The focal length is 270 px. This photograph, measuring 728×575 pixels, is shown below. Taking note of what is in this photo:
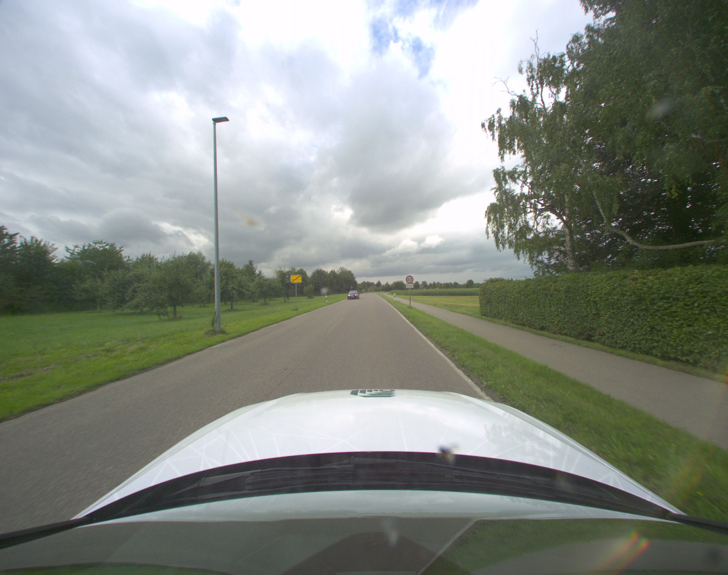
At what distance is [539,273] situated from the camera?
16.0m

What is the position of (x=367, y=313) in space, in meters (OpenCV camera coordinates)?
(-0.07, 1.65, 16.48)

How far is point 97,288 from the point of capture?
1448 inches

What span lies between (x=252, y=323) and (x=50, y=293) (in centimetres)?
4405

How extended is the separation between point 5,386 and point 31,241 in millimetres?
51250

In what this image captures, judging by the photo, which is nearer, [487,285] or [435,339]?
[435,339]

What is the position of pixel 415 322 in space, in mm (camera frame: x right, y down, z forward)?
(1969, 1528, 11488)

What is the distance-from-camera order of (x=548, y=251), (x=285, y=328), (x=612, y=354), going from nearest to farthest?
(x=612, y=354) < (x=285, y=328) < (x=548, y=251)

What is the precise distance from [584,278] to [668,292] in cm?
312

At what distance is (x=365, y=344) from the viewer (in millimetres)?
7362

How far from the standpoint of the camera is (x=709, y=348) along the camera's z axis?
5872mm

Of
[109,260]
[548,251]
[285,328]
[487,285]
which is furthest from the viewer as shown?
[109,260]

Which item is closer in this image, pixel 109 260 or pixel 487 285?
pixel 487 285

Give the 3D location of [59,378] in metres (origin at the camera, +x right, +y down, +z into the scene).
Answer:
(-6.12, 1.81, 5.39)

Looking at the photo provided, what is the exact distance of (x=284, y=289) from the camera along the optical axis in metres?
49.5

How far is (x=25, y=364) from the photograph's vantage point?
6785 millimetres

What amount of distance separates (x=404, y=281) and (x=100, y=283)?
4223 cm

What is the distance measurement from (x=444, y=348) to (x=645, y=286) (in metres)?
5.84

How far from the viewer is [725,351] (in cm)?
563

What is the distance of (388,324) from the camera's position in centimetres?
1145

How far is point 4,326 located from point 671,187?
37651 mm

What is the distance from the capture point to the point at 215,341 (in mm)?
8430

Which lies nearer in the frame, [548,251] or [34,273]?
[548,251]
